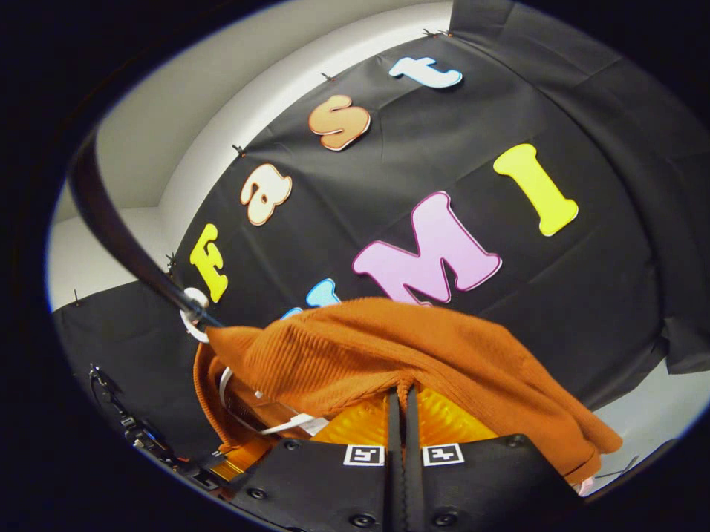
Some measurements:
What's the additional depth of pixel 486,271 compared with pixel 451,378?
It's 44.7 cm deeper.
Estimate how far from the lens pixel 416,303 is.
About 63.3 cm.
Compute the depth of pixel 249,190 in camera coordinates.
The depth is 82.9 cm.
From where this photo was taken, how far away is pixel 502,263?
I'd say 53.6 cm.
